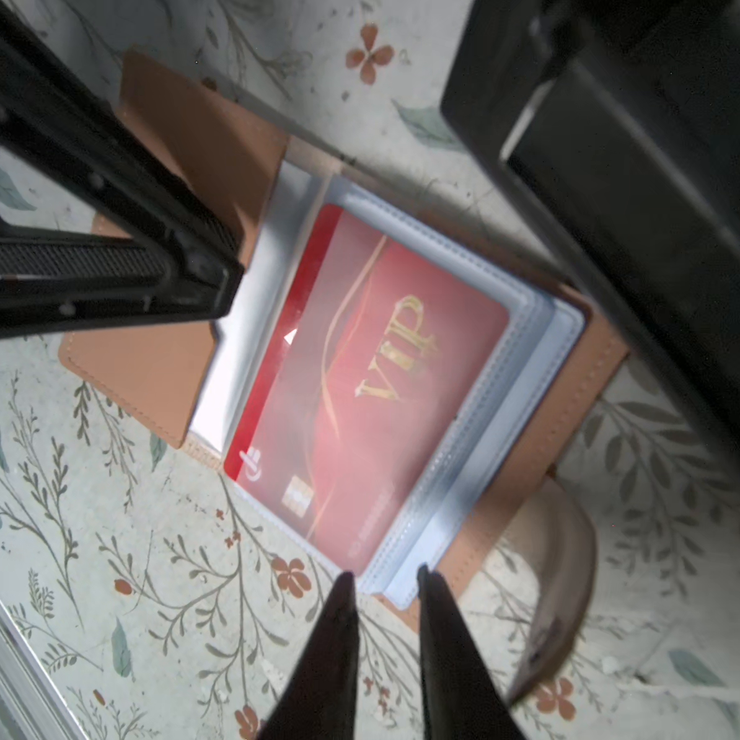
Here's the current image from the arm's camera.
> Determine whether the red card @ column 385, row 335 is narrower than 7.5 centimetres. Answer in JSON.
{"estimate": true}
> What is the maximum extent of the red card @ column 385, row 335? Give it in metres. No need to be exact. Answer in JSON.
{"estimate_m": 0.08}
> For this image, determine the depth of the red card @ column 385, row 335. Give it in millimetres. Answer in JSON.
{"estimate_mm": 107}
